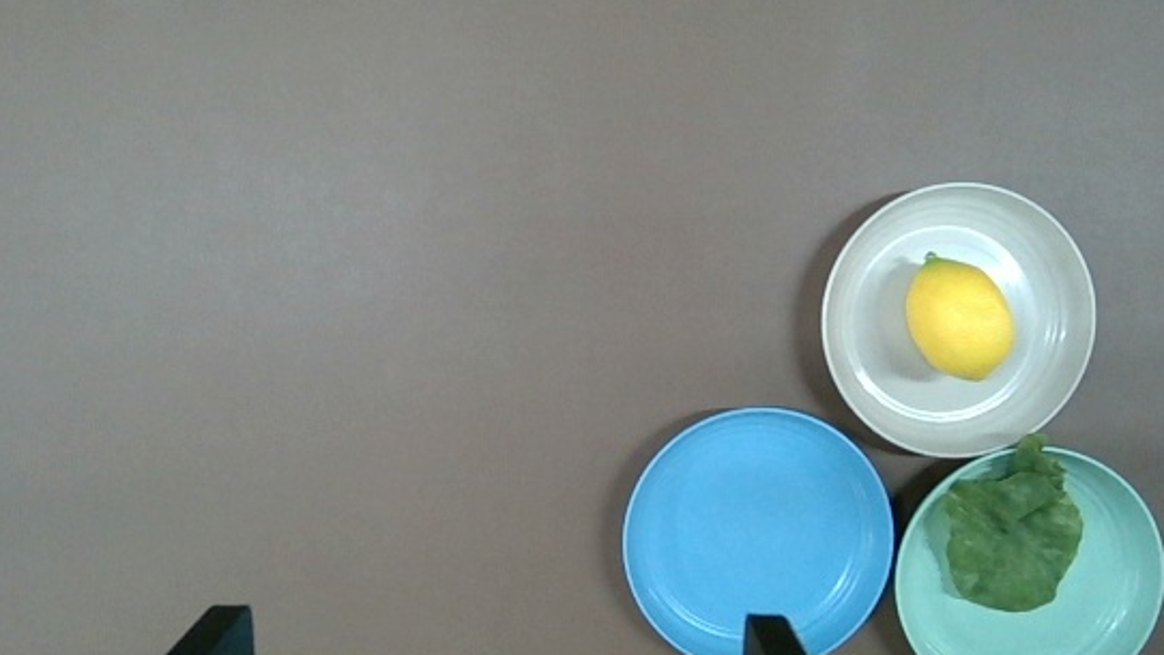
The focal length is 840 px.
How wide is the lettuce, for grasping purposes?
Approx. 10.4 cm.
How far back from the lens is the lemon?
Approx. 55.2 cm.
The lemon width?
Approx. 7.4 cm.
